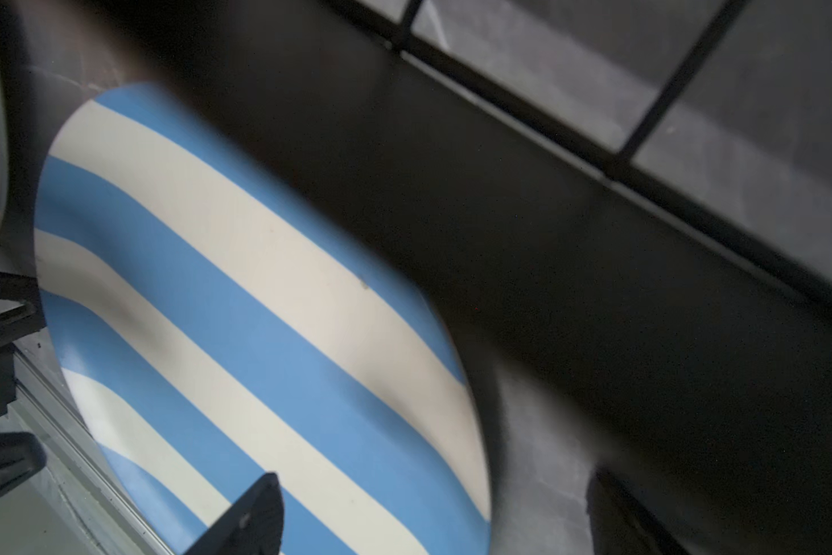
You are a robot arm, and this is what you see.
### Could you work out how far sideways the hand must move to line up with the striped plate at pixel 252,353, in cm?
Probably 5.9 centimeters left.

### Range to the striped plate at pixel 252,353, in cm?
Roughly 12.8 centimeters from the viewpoint.

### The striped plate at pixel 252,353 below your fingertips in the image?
No.

